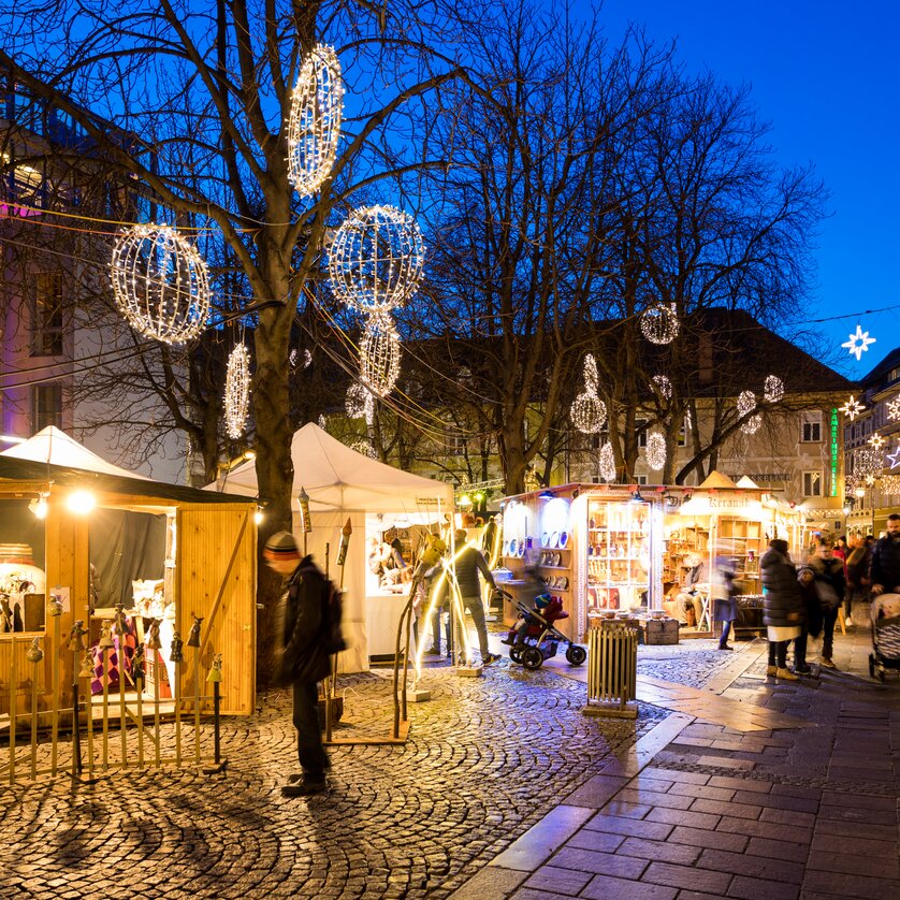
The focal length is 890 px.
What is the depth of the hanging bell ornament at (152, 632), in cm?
886.7
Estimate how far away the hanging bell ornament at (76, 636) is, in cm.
691.0
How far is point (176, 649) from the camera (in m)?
7.234
